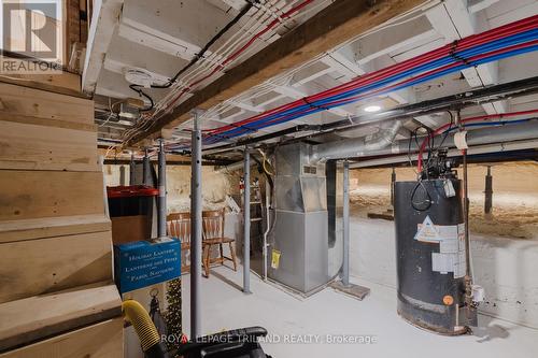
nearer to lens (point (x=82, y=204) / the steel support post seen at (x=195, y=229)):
Point (x=82, y=204)
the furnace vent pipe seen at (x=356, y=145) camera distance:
284cm
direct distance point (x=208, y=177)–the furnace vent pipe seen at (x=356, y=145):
315cm
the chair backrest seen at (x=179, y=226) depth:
416cm
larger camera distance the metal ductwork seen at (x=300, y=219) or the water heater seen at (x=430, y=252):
The metal ductwork
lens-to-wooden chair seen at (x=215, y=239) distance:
428cm
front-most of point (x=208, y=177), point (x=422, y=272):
Point (x=422, y=272)
